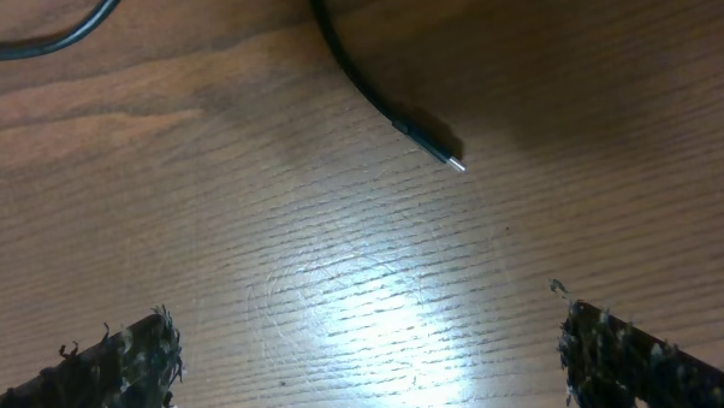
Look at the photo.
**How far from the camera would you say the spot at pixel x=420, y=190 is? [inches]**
6.3 in

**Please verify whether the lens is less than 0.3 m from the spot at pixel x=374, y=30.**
yes

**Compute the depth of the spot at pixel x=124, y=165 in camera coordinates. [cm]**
16.7 cm

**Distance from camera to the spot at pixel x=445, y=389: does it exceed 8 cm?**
yes

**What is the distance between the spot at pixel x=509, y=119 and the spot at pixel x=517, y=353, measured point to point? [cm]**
10.3 cm

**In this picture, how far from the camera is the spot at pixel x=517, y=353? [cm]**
17.4 cm

